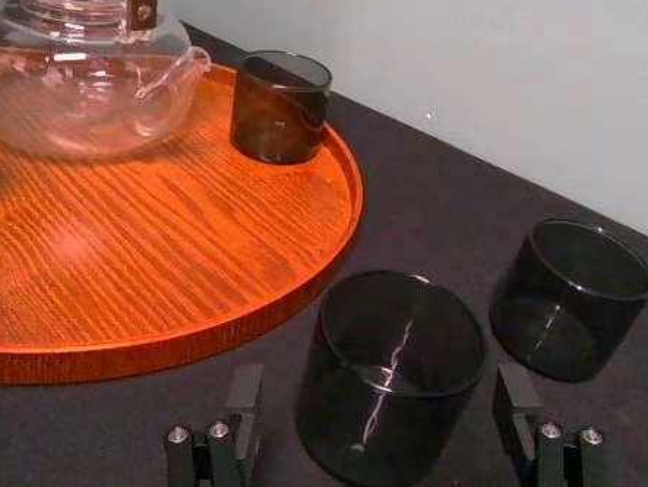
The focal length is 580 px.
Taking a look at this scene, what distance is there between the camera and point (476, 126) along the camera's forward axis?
1.595ft

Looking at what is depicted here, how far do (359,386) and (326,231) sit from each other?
0.535 ft

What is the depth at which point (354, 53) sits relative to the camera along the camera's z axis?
20.76 inches

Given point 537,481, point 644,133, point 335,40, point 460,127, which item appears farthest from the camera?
point 335,40

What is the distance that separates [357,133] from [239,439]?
0.358m

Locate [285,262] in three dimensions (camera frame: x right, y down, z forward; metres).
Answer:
(-0.020, 0.010, 0.320)

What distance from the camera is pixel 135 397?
0.790 feet

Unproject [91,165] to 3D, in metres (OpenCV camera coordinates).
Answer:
(-0.143, -0.048, 0.362)

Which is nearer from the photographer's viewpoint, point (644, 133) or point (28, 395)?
point (28, 395)

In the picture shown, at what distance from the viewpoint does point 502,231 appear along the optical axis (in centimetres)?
39.3

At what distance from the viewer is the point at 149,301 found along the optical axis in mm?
280

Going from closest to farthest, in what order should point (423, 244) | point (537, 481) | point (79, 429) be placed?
point (537, 481) → point (79, 429) → point (423, 244)

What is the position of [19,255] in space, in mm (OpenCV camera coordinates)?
(-147, 5, 288)

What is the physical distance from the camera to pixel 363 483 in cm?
22.2

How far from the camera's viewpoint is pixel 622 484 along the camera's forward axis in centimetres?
24.5

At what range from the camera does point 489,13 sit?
17.35 inches

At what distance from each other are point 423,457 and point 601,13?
346 millimetres

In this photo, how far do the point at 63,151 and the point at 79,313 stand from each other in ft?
0.415

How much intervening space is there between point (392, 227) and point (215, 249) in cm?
11.8

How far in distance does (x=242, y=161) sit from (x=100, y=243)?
0.125m

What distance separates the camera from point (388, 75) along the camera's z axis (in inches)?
20.32

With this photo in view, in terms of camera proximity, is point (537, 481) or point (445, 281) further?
point (445, 281)

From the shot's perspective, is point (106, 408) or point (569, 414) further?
point (569, 414)
